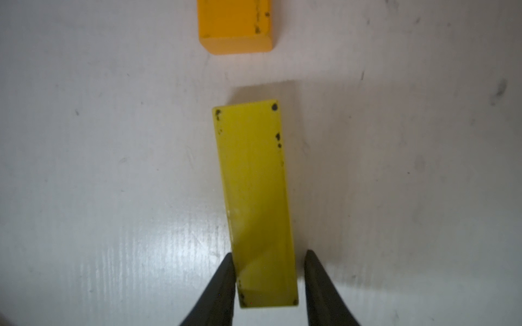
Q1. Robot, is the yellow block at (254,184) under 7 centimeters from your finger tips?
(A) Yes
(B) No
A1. A

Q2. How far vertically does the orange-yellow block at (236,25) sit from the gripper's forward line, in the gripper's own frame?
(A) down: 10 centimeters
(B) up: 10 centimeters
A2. B

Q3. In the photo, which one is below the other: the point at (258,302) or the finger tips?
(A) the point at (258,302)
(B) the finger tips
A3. A

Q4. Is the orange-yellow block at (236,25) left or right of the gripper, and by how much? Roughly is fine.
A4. Left: 1 centimeter.

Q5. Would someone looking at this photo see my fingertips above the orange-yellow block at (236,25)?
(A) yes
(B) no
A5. B

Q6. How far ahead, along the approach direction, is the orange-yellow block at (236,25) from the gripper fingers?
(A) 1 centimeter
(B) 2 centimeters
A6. B

